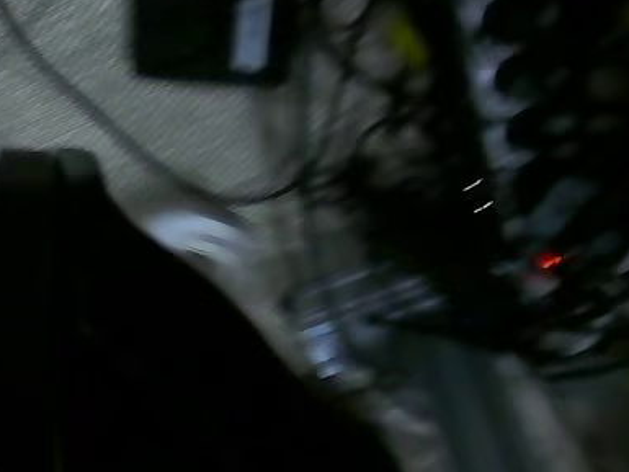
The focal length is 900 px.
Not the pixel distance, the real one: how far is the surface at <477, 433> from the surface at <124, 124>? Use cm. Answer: Roughly 21.7 cm
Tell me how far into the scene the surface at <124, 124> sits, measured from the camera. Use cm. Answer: Roughly 38.9 cm
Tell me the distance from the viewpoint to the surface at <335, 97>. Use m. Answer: Roughly 0.392 m
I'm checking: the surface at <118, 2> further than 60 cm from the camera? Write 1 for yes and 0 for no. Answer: 0
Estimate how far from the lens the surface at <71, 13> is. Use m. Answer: Roughly 0.354 m
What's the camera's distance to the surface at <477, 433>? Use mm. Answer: Roughly 443 mm
